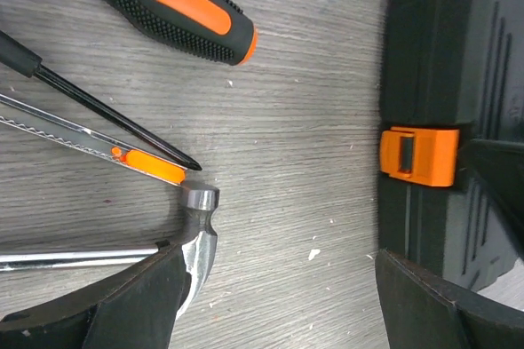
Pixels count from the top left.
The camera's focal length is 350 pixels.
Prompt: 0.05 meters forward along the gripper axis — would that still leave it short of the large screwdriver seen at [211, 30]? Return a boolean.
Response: True

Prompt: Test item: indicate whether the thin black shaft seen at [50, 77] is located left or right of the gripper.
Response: left

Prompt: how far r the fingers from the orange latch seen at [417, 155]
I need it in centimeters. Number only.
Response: 14

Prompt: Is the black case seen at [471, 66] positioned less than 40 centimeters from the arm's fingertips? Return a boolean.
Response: True

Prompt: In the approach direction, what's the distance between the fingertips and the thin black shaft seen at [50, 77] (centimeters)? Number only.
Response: 5

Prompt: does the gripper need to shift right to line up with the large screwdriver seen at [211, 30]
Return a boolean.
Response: False

